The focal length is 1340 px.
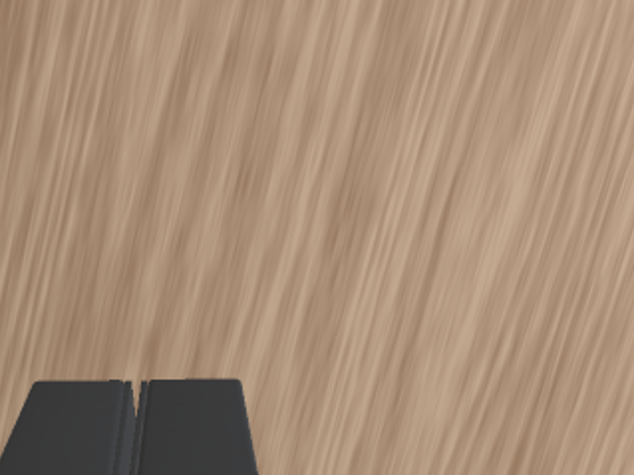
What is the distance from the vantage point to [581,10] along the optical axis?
20.0 cm

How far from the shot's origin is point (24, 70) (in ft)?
0.647

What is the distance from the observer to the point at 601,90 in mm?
204

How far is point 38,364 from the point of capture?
212 millimetres

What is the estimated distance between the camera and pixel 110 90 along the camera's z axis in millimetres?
199

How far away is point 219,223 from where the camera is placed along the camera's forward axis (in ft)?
0.678
